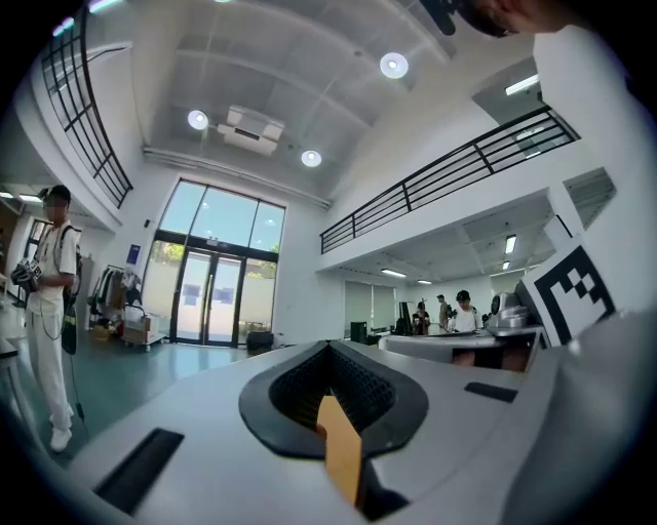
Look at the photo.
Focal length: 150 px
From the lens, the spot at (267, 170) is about 3.98m away.
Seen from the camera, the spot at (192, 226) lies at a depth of 3.13m.
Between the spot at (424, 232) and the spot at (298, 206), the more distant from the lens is the spot at (298, 206).
